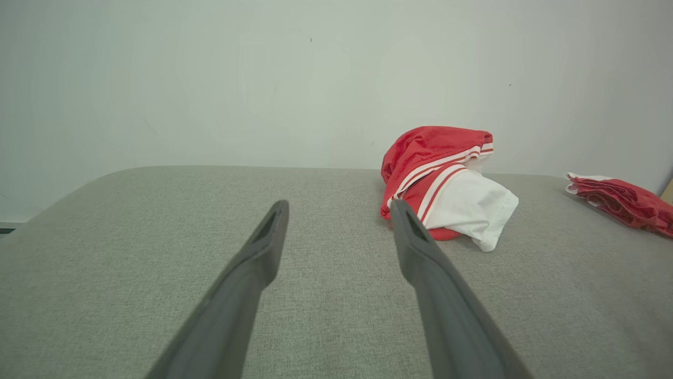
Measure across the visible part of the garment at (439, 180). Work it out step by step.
True size ≈ 17.0 cm
Endpoints: (382, 166), (517, 199)
Apparent size = sqrt((517 - 382)^2 + (199 - 166)^2) = 139 px
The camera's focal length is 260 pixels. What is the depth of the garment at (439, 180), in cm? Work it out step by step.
Distance from the camera = focal length * true size / apparent size = 260 * 17.0 / 139 = 31.8 cm
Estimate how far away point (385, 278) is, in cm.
24.5
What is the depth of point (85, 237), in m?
0.264
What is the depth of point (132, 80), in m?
0.576
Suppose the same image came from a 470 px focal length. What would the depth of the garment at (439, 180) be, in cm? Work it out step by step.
Distance from the camera = focal length * true size / apparent size = 470 * 17.0 / 139 = 57.5 cm
